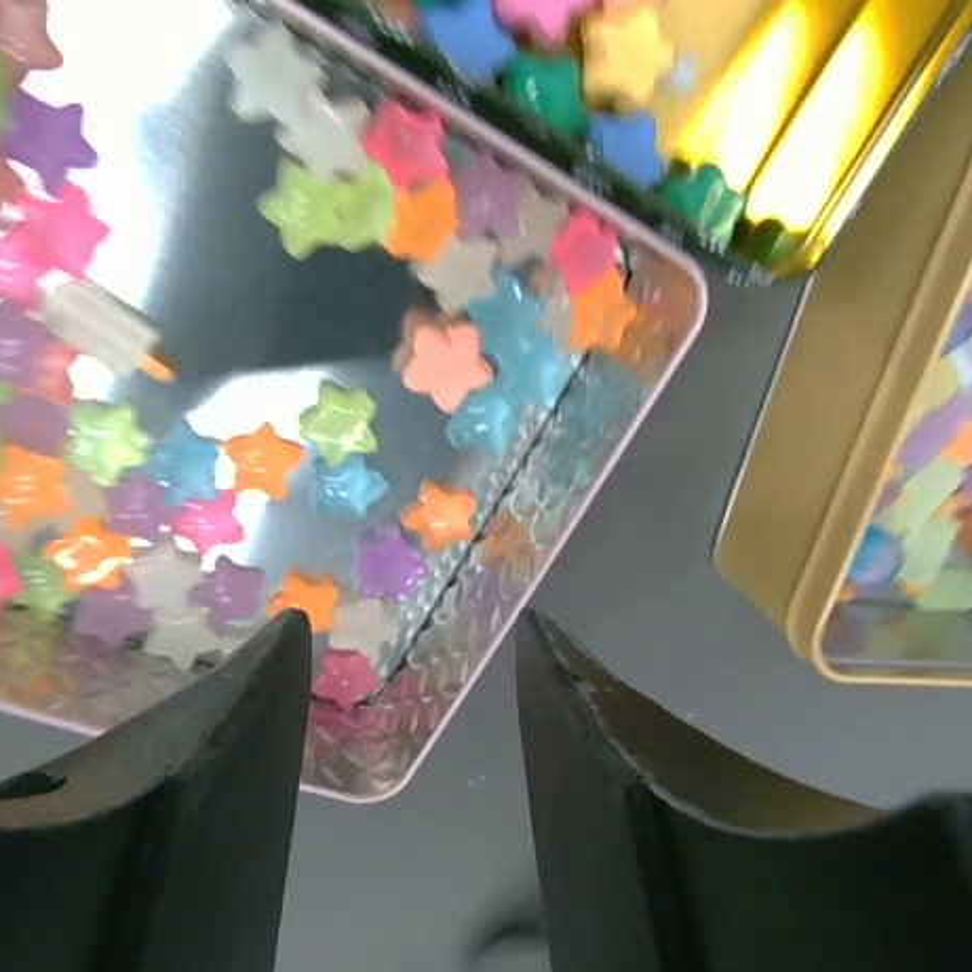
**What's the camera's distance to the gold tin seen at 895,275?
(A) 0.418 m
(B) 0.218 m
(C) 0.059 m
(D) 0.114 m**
(B) 0.218 m

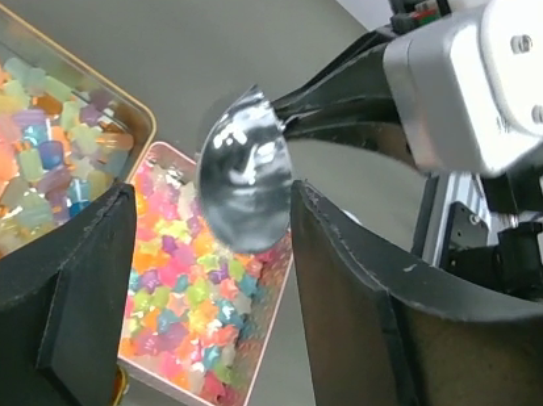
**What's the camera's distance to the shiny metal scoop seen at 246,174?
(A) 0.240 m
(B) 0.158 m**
(A) 0.240 m

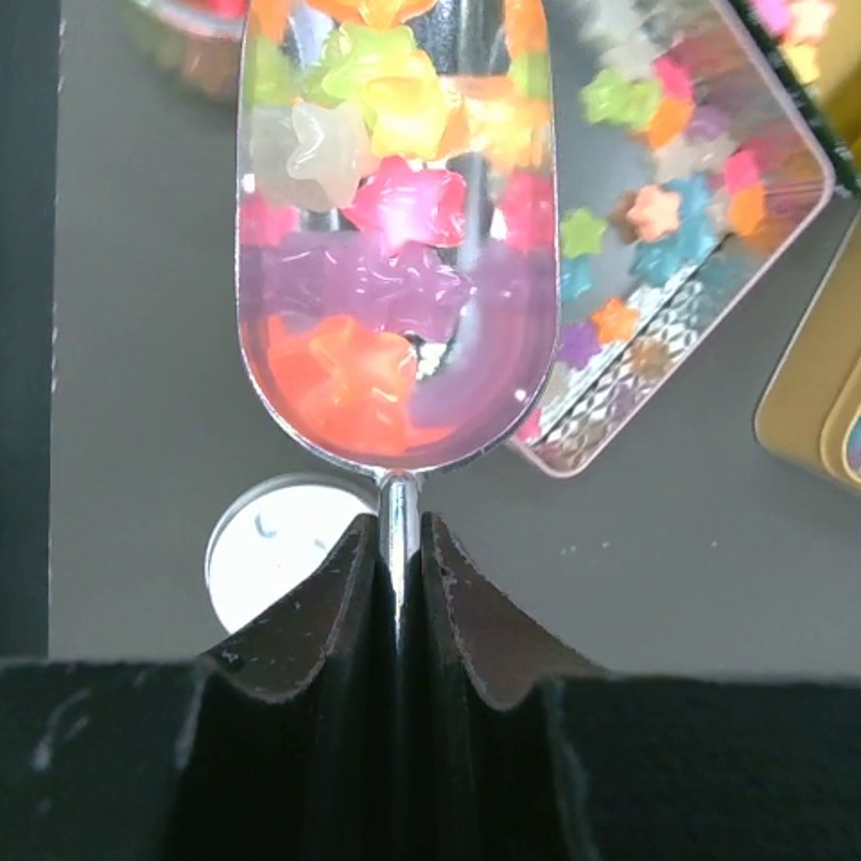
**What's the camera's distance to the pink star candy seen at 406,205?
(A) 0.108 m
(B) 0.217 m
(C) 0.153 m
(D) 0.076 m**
(A) 0.108 m

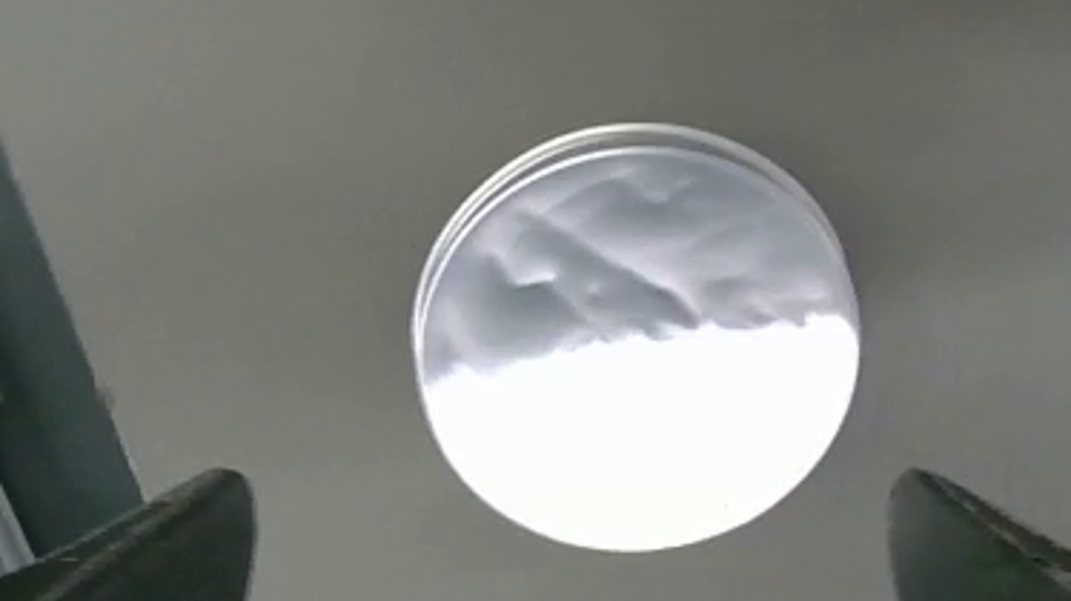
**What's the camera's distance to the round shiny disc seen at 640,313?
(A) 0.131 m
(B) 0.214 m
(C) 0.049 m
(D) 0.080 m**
(B) 0.214 m

